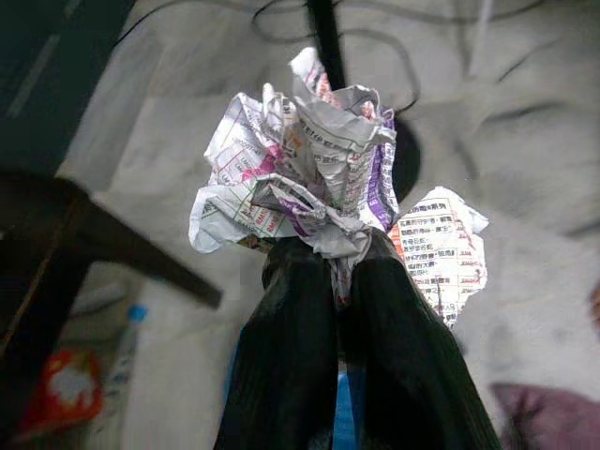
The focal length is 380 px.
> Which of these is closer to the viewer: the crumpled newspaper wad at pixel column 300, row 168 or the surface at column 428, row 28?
The crumpled newspaper wad at pixel column 300, row 168.
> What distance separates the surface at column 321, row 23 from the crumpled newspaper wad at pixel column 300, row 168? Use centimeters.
About 49.6 centimeters.
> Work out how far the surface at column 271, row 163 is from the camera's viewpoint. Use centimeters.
About 9.1 centimeters.
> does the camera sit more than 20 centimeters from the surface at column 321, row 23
Yes.
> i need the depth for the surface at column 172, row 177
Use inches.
About 33.9 inches.
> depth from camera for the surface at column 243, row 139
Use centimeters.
About 9.3 centimeters.
